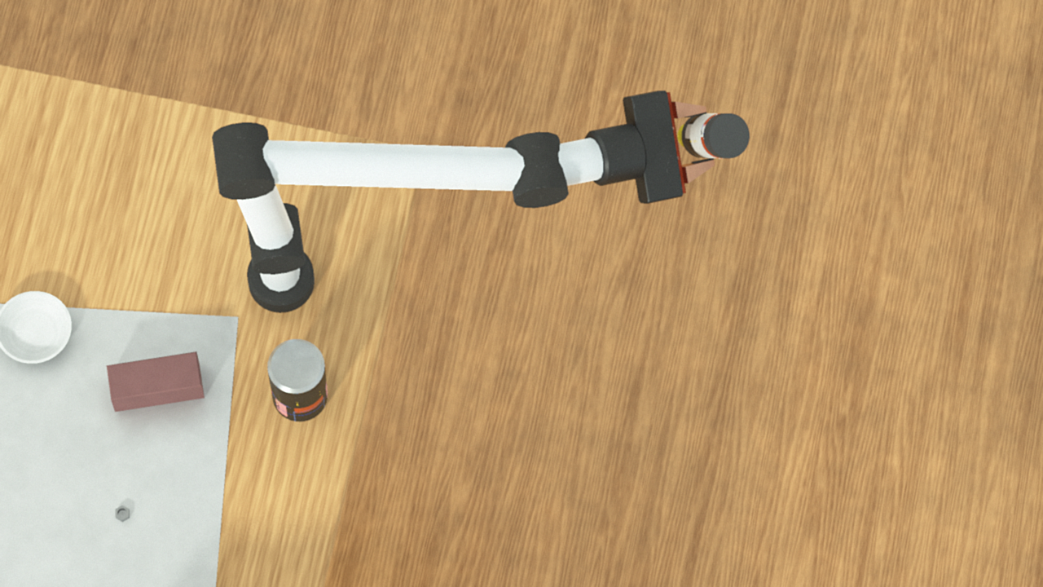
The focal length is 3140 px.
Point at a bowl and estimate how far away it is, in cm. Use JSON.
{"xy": [34, 327], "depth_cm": 375.8}
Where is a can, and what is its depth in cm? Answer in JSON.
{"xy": [297, 380], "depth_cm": 362.3}
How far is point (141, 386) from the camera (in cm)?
368.9
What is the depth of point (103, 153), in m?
3.839
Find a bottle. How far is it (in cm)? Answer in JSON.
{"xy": [715, 135], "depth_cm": 349.1}
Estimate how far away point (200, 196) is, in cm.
382.4
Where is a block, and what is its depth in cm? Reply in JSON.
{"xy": [155, 381], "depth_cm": 369.2}
